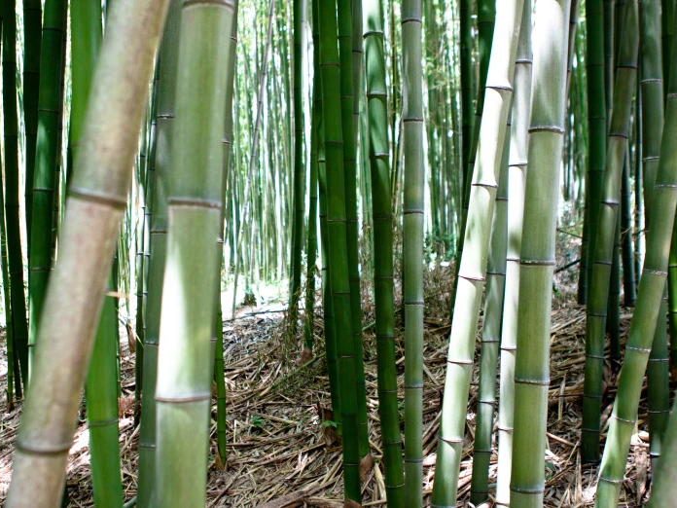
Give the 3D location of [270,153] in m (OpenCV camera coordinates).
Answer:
(-0.43, -0.64, 4.02)

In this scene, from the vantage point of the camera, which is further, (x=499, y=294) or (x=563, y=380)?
(x=563, y=380)

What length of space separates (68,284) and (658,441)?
1.53m

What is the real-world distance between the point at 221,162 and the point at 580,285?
2428 mm

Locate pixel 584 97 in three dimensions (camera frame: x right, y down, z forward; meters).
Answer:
(1.62, -1.03, 4.19)

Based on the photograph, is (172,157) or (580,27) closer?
(172,157)

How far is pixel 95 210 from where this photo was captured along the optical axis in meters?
0.50

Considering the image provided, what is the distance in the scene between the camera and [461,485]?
1737 millimetres

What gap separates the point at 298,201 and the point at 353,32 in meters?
0.89

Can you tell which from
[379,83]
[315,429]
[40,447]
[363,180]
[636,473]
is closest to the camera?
[40,447]

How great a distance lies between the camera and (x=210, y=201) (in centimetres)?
57

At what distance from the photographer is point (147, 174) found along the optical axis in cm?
197

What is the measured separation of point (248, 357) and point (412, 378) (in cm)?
160

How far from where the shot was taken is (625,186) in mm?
2339

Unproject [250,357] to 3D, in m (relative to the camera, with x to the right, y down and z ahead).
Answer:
(-0.39, 0.46, 2.78)

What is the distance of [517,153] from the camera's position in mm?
1047

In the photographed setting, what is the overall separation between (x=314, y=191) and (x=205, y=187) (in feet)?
5.91

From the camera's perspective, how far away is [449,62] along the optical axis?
3762mm

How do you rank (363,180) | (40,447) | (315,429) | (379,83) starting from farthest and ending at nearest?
(363,180), (315,429), (379,83), (40,447)

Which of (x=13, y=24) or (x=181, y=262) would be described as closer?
(x=181, y=262)

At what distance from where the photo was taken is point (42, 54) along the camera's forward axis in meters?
1.16

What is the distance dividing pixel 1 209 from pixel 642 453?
223cm

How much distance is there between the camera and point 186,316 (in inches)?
22.8
